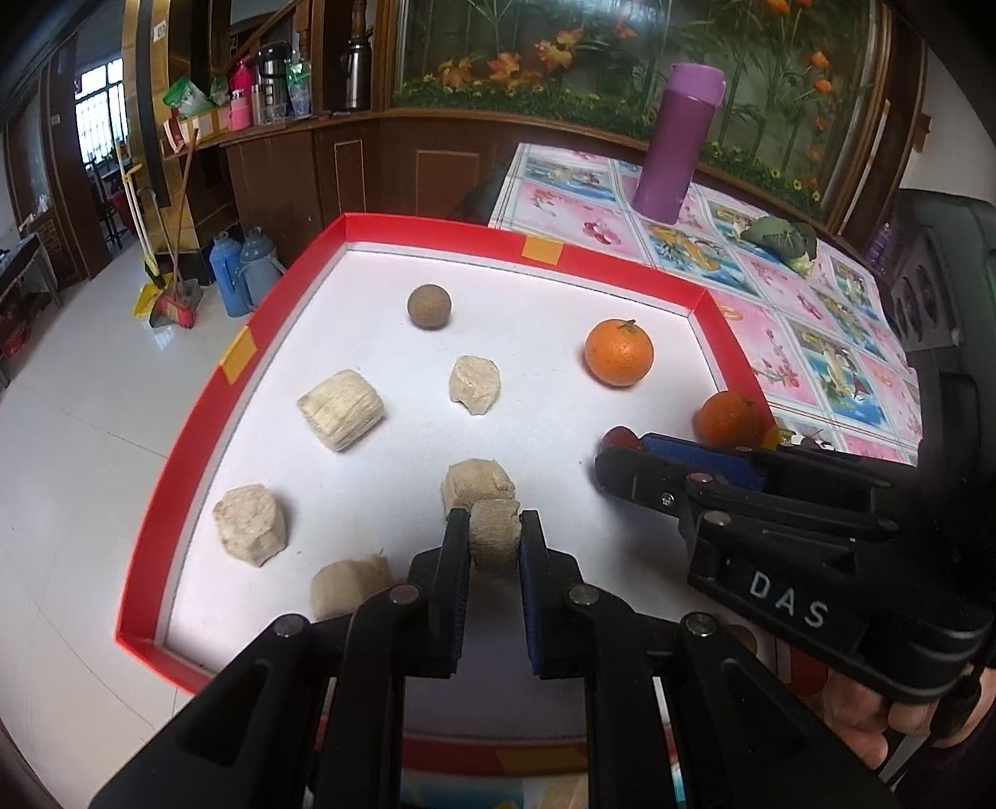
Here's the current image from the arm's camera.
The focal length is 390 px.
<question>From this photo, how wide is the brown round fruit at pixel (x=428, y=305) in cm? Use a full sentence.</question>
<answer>A gripper closing on the brown round fruit at pixel (x=428, y=305) needs an opening of about 2.2 centimetres.</answer>
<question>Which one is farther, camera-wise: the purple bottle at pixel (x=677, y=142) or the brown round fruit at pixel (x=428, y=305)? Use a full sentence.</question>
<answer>Measured from the camera, the farther of the purple bottle at pixel (x=677, y=142) and the brown round fruit at pixel (x=428, y=305) is the purple bottle.</answer>
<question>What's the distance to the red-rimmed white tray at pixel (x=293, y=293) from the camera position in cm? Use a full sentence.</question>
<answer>Relative to the camera, the red-rimmed white tray at pixel (x=293, y=293) sits at a depth of 17.8 centimetres.</answer>
